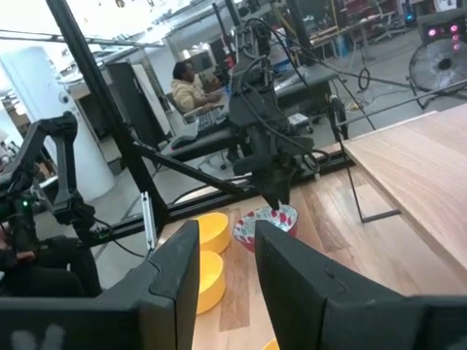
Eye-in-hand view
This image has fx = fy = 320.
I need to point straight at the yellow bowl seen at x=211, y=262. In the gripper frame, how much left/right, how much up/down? Right: 1.4 cm, down: 26.9 cm.
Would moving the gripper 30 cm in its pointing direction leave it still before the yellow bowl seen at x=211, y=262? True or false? True.
